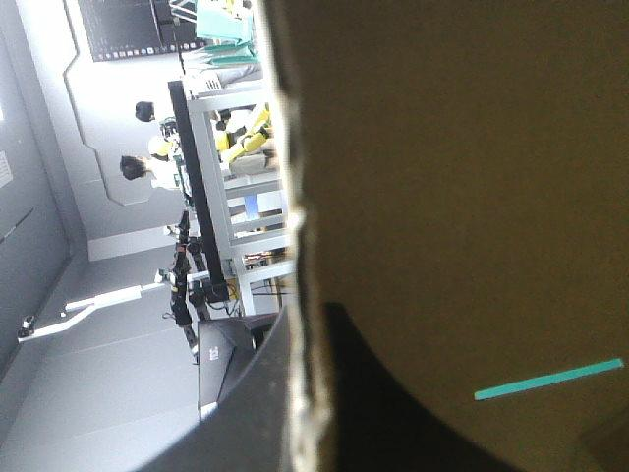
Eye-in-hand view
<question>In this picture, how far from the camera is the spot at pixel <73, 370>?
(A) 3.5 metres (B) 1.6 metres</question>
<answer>A</answer>
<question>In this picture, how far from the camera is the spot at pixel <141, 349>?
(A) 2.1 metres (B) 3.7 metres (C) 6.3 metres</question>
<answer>B</answer>
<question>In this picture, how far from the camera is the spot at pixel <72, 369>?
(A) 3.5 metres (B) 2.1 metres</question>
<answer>A</answer>
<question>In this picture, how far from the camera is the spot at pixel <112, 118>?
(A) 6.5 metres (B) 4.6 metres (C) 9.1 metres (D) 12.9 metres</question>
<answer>B</answer>
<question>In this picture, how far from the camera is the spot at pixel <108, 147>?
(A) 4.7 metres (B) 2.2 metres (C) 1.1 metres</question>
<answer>A</answer>
